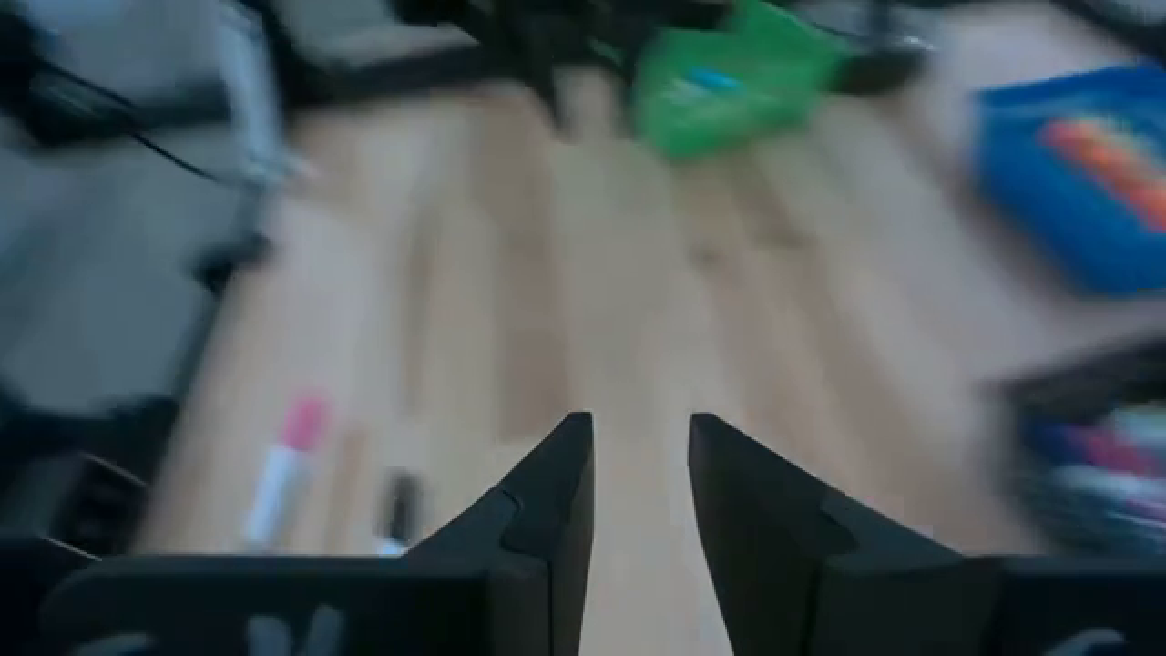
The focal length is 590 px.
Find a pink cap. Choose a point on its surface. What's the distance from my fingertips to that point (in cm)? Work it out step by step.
Where the fingertips would meet: at (641, 430), depth ≈ 10.9 cm
Pink cap: at (301, 436), depth ≈ 33.3 cm
Ahead = object depth − fingertip depth = 33.3 − 10.9 = 22.4 cm
Right of the fingertips ≈ -17.1 cm
Down from the fingertips ≈ 4.2 cm
Straight-line distance = √(ahead² + right² + down²) = √(22.4² + (-17.1)² + 4.2²) = 28.5 cm
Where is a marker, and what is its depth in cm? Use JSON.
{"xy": [285, 467], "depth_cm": 31.8}
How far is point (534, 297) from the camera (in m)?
0.38
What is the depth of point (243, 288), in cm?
41.8
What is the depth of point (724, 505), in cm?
8.5
